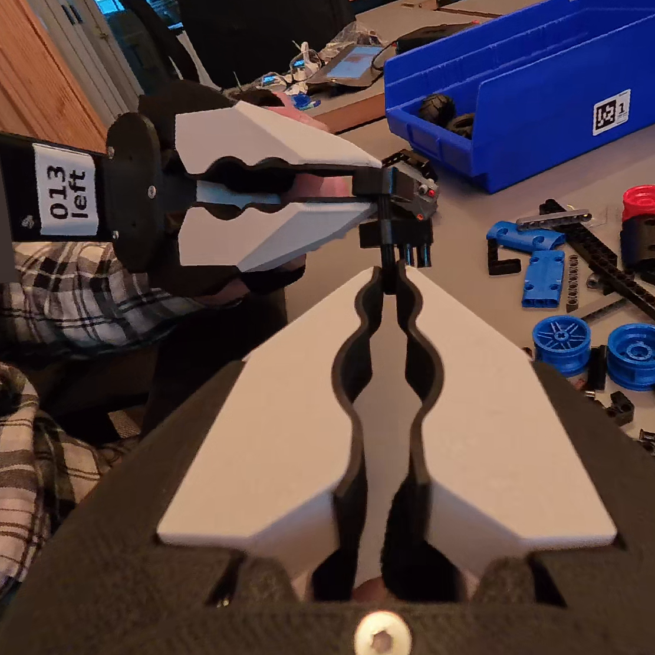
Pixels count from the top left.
please estimate depth for the small black assembly at x=401, y=196
Roughly is fine. Spell it out.
Answer:
Fifteen centimetres
dist the small black assembly at x=401, y=196 to the blue bin at x=588, y=80? Roughly is fine. Spell it out.
Answer:
Thirty-five centimetres
What's the distance between the spot at x=427, y=306 and the spot at x=512, y=325? Roughly is fine. Spell it out.
Answer:
Twenty-one centimetres
In the actual world, the spot at x=85, y=459 is how far from the spot at x=337, y=457? Roughly is fine. Spell it out.
Answer:
Twenty-nine centimetres
how far apart the spot at x=529, y=114 and the spot at x=512, y=135
Roughly is fine. Spell it out.
Answer:
Two centimetres
I want to know how far the spot at x=529, y=114 is from the camera. Roughly is fine. Spell it out.
Answer:
Thirty-eight centimetres
Quick one: depth of the spot at x=427, y=306? Roughly is fine. Spell it out.
Answer:
Eleven centimetres
is the blue bin at x=588, y=80 closer than 50 centimetres to the camera
Answer:
Yes
